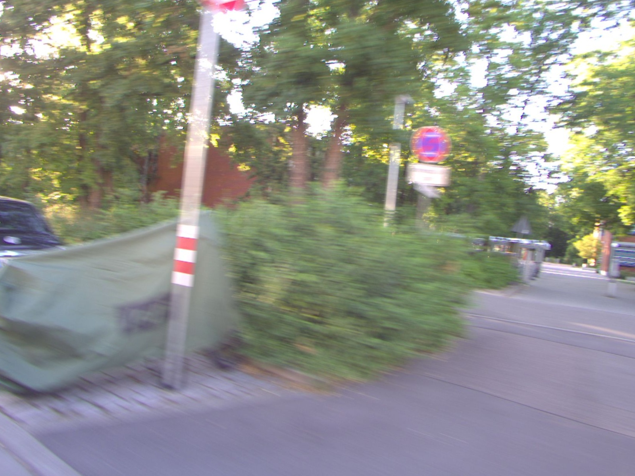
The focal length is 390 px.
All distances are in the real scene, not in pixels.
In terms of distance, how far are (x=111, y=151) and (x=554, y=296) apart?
54.2ft

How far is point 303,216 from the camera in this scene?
5.26 metres

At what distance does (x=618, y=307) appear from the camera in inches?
548

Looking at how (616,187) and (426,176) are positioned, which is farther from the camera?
(616,187)

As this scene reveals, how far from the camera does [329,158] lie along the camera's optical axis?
21.1 feet

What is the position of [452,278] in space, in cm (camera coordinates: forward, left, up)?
(558, -192, -55)

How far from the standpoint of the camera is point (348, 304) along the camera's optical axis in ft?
13.9

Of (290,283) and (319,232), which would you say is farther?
(319,232)

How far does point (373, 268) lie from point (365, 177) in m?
16.3

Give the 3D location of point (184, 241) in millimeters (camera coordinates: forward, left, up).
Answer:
(3269, 1121, -28)

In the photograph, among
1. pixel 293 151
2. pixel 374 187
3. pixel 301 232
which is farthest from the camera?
pixel 374 187

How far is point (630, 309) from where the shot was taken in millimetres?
13679

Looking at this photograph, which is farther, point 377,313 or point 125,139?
point 125,139

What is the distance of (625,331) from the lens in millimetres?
8326

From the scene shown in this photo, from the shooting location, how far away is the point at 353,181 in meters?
19.7

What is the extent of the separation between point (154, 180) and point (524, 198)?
25.0m

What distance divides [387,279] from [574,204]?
37258 millimetres

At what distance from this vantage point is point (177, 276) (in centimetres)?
333

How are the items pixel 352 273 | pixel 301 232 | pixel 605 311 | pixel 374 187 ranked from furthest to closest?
pixel 374 187
pixel 605 311
pixel 301 232
pixel 352 273

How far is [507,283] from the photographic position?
53.9ft

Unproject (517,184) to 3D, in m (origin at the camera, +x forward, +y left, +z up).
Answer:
(17.11, -8.61, 2.22)

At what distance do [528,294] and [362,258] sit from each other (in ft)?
44.5

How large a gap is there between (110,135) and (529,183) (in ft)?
54.1
